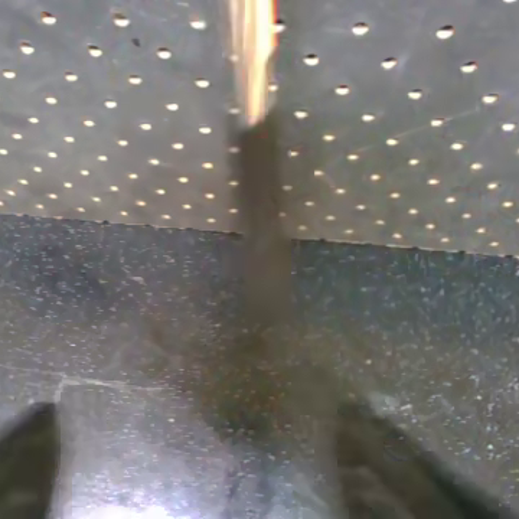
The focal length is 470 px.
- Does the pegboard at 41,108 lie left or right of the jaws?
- Left.
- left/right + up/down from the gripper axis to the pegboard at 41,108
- Left 7.0 cm, up 3.7 cm.
